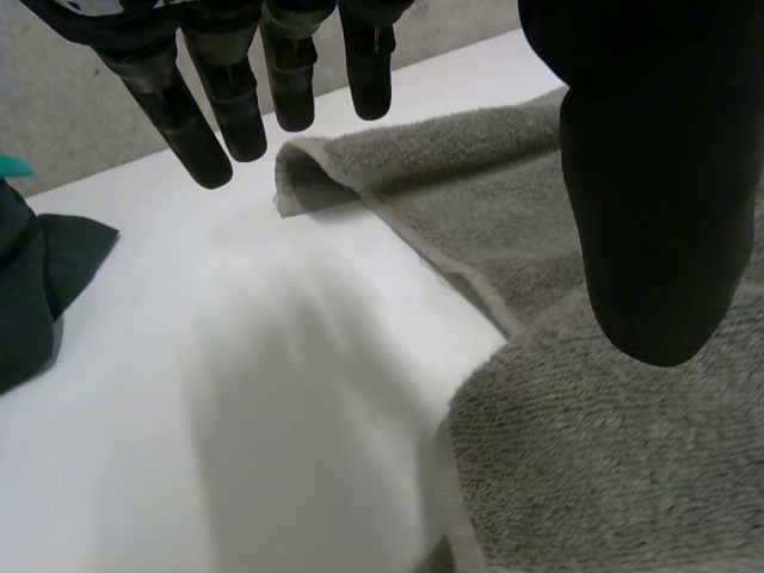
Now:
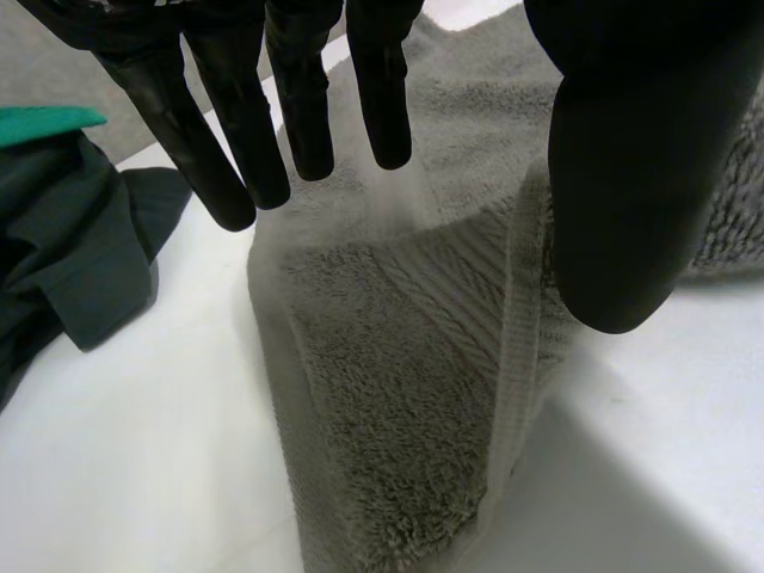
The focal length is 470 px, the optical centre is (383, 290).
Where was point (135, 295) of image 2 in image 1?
[33, 356]
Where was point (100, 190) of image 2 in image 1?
[15, 239]
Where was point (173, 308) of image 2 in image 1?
[72, 374]
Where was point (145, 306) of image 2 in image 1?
[42, 369]
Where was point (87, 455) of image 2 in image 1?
out of view
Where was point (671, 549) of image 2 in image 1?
out of view
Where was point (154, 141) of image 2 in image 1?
[81, 177]
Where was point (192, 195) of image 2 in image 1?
[112, 251]
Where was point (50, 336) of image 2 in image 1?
out of view
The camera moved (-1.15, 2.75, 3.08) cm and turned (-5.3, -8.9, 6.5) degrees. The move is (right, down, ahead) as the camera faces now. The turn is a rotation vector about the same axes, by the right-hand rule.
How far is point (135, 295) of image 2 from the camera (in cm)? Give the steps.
Match in image 1: (33, 356)
Lens distortion: small
With the camera's turn undone = (33, 356) rotated by (5.3, 8.9, -6.5) degrees = (145, 339)
Shift in y = 339 - 295 = 44 px
Pixels from centre = 339 - 290 = 49 px
Depth = (focal length * move down - pixels from centre * move ahead) / shift = (470 * 2.75 - 49 * 3.08) / 44 = (1292.5 - 150.92) / 44 = 1141.58 / 44 = 25.9 cm
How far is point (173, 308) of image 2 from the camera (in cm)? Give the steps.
Match in image 1: (72, 374)
Lens distortion: small
With the camera's turn undone = (72, 374) rotated by (5.3, 8.9, -6.5) degrees = (179, 352)
Shift in y = 352 - 308 = 44 px
Pixels from centre = 352 - 290 = 62 px
Depth = (focal length * move down - pixels from centre * move ahead) / shift = (470 * 2.75 - 62 * 3.08) / 44 = (1292.5 - 190.96) / 44 = 1101.54 / 44 = 25.0 cm
